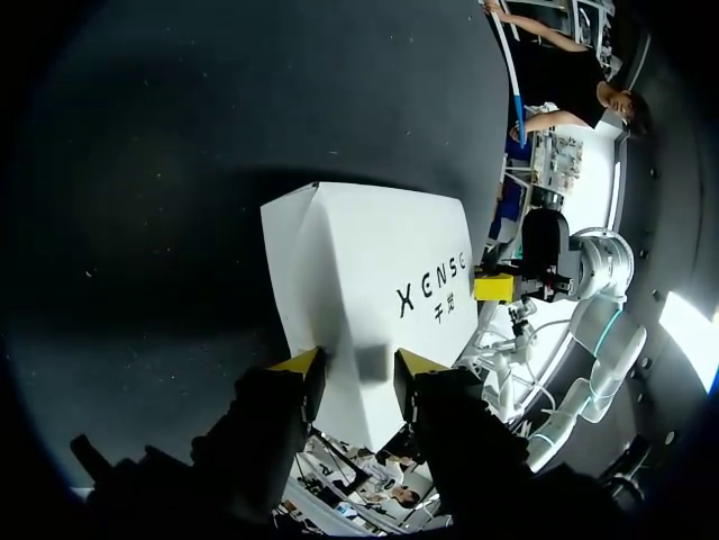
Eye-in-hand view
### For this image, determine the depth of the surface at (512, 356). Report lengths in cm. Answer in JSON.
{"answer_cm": 114.9}

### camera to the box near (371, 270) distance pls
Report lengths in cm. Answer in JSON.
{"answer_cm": 11.3}

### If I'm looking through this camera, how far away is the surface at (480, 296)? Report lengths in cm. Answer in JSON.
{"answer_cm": 25.1}

